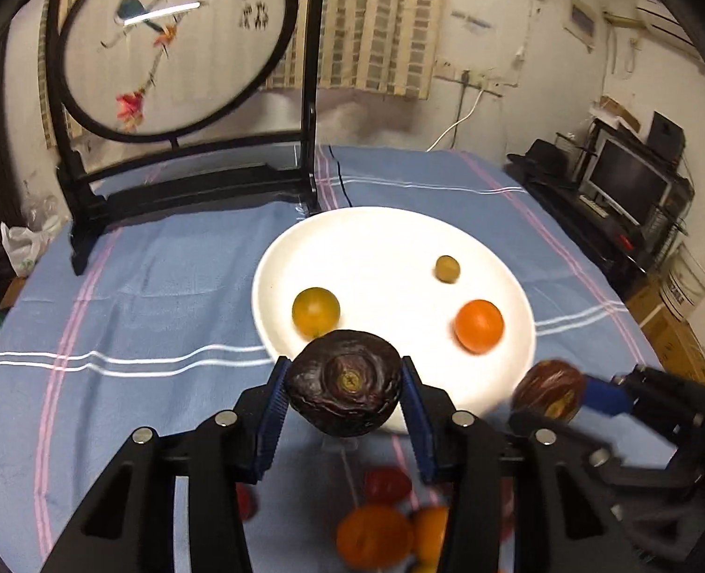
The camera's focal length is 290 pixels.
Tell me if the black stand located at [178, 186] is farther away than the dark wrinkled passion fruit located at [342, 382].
Yes.
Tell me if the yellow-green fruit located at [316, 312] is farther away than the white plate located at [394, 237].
No.
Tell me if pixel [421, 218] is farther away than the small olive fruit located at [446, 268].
Yes.
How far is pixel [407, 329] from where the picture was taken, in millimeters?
248
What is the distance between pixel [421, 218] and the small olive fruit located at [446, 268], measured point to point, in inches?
3.1
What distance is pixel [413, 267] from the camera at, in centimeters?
30.5
